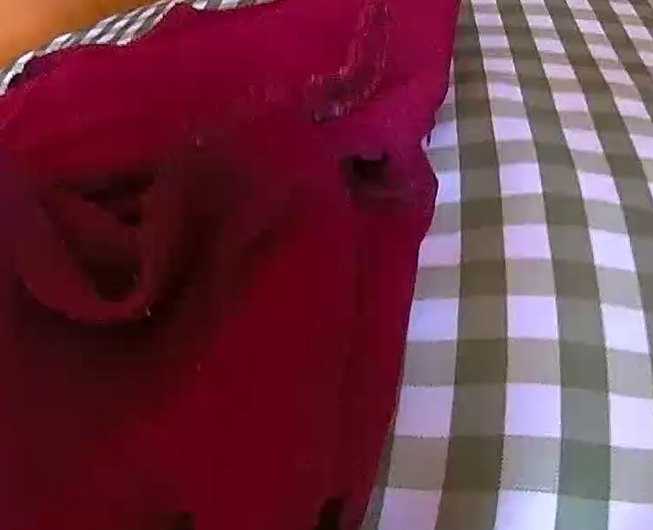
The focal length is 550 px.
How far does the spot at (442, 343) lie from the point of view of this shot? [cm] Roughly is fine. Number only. 15
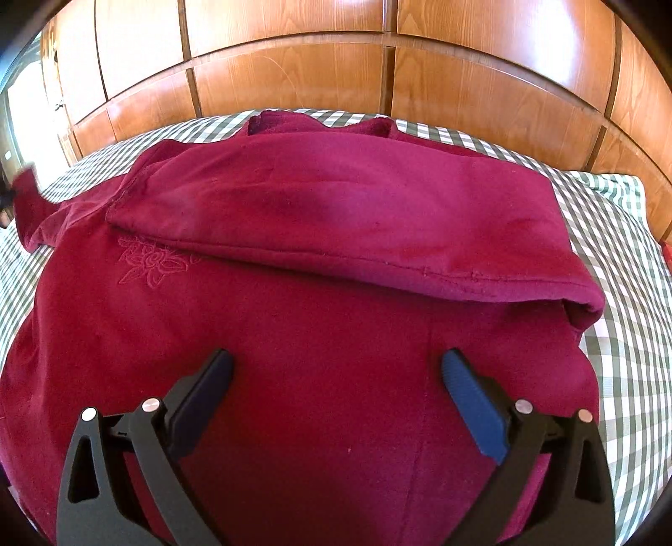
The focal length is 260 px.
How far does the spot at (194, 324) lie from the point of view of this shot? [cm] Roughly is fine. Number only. 11
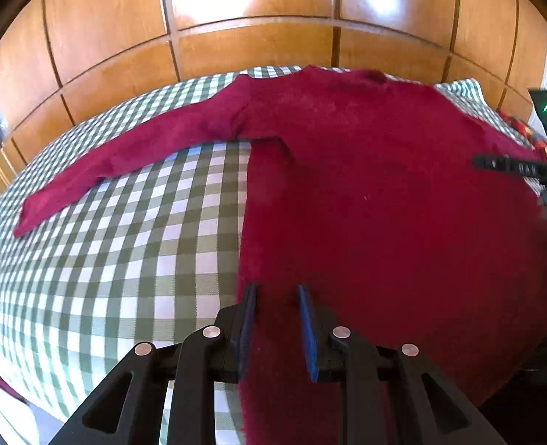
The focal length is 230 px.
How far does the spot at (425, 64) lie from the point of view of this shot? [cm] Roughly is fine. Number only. 44
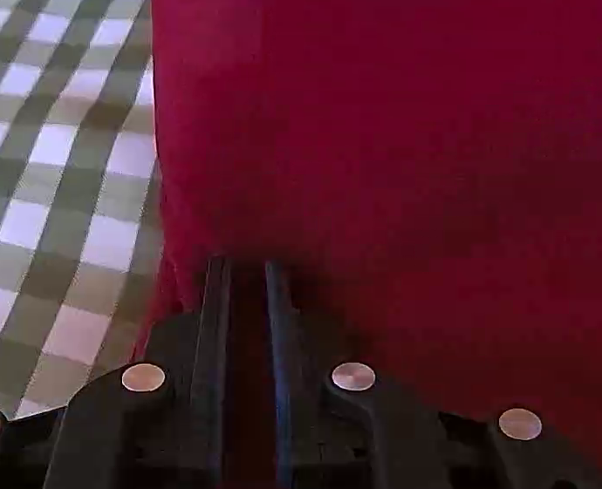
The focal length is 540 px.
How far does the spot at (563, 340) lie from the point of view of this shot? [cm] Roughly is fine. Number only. 10
